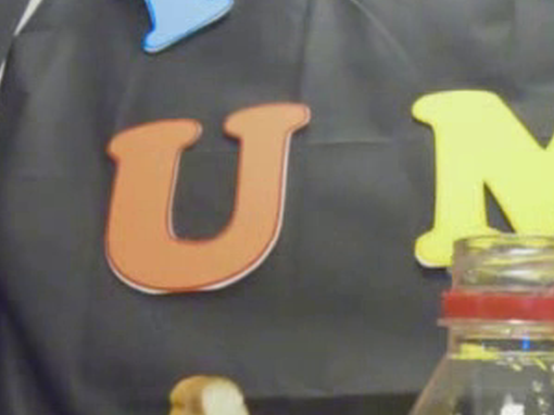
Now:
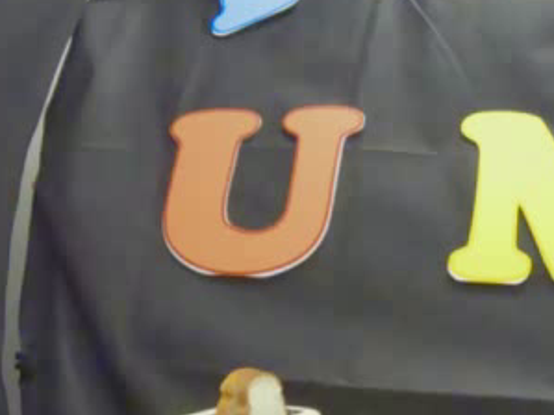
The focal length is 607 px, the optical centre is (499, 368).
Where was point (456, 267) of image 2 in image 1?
[425, 253]
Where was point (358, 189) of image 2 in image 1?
[310, 185]
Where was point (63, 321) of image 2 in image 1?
[12, 364]
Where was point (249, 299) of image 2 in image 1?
[204, 314]
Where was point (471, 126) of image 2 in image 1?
[423, 109]
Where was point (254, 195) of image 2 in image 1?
[200, 203]
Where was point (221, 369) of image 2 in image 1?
[173, 383]
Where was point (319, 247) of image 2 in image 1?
[274, 249]
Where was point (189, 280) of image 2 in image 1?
[138, 302]
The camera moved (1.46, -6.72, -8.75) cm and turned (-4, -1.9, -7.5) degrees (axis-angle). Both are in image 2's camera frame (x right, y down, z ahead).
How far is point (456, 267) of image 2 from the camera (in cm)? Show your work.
Same point in image 1: (425, 253)
Lens distortion: too large to triangulate
Estimated depth ≈ 80.6 cm
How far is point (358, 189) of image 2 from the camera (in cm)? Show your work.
Same point in image 1: (310, 185)
Lens distortion: too large to triangulate
Estimated depth ≈ 80.7 cm
